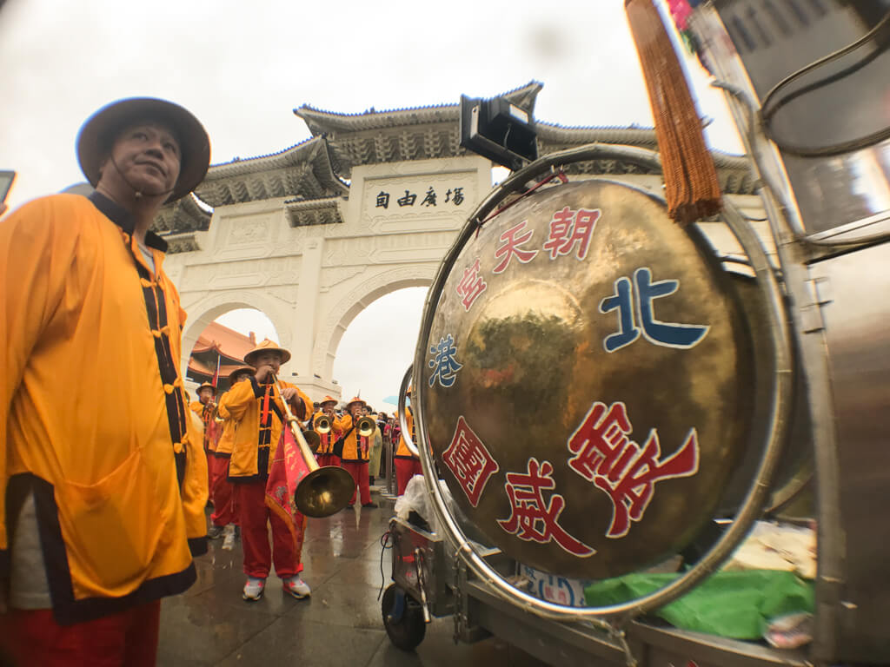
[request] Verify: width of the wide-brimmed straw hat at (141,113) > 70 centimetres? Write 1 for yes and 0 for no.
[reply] 0
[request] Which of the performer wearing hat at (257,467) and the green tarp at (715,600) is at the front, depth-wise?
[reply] the green tarp
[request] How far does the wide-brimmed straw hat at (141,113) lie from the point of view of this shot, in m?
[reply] roughly 1.482 metres
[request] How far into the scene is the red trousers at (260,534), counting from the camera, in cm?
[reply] roughly 285.5 centimetres
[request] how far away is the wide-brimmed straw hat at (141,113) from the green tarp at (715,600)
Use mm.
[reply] roughly 2136 millimetres
